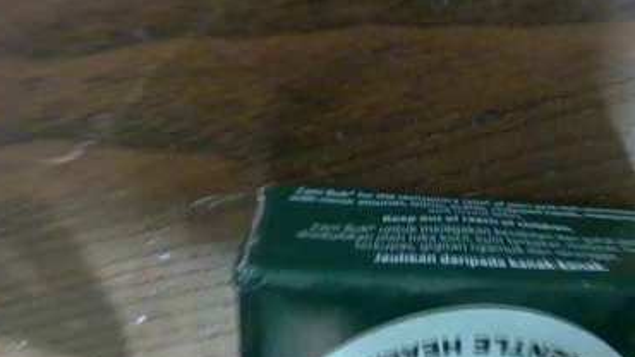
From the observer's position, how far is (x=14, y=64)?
0.086 meters

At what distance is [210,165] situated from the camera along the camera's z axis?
90mm

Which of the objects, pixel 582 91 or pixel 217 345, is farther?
pixel 217 345

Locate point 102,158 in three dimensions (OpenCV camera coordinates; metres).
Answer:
(-0.033, -0.003, 0.091)

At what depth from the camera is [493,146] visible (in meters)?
0.086

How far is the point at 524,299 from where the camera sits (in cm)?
6.6

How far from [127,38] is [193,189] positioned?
0.080 feet

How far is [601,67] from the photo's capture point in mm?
81

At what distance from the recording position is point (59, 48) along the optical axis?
0.279 ft

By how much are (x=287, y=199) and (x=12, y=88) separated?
0.044m

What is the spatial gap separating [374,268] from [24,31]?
6.0 centimetres

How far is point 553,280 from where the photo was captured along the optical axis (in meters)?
0.066

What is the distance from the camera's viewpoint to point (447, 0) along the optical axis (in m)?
0.079

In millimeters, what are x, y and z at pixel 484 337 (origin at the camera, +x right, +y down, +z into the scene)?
(21, 20, 67)

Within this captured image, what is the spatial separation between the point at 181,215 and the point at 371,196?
32mm

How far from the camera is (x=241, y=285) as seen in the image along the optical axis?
6.8 cm

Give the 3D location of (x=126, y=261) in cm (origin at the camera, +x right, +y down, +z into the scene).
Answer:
(-3.3, 1.4, 9.8)

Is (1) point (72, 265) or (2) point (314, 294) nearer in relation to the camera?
(2) point (314, 294)

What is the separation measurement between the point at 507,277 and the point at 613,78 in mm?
38
